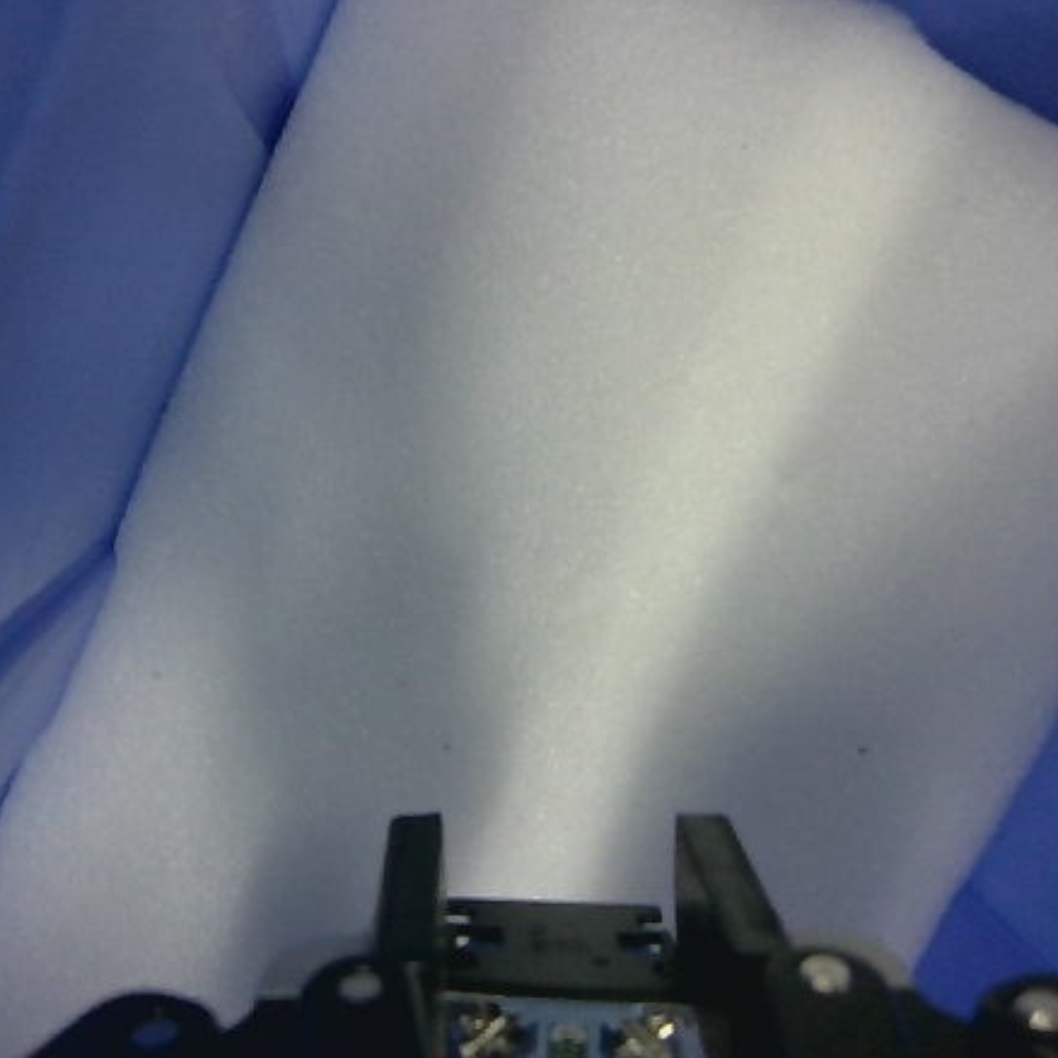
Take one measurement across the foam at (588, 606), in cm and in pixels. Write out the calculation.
Real span ≈ 17.1 cm
Edges: (161, 427), (1012, 784)
Span in pixels = √((1012 - 161)² + (784 - 427)²) = 923 px
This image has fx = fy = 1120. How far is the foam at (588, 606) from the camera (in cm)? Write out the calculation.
Depth = focal length · real span / span in pixels = 1120 · 17.1 / 923 = 20.7 cm
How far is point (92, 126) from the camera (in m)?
0.091
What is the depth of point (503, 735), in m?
0.203
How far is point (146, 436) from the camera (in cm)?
18.0
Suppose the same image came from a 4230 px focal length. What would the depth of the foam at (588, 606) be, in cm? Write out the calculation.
Depth = focal length · real span / span in pixels = 4230 · 17.1 / 923 = 78.4 cm
